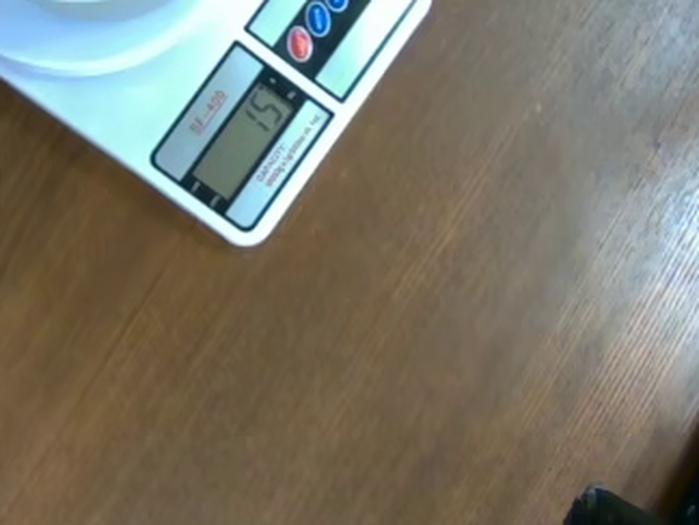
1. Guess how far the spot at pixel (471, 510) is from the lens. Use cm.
Roughly 33.0 cm.
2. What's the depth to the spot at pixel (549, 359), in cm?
34.2 cm from the camera.
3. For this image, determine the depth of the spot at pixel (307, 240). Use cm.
Roughly 32.9 cm.
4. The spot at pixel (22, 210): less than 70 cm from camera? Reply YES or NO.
YES.
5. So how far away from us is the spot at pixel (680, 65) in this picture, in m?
I'd say 0.366 m.
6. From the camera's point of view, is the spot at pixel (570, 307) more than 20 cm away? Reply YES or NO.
YES.
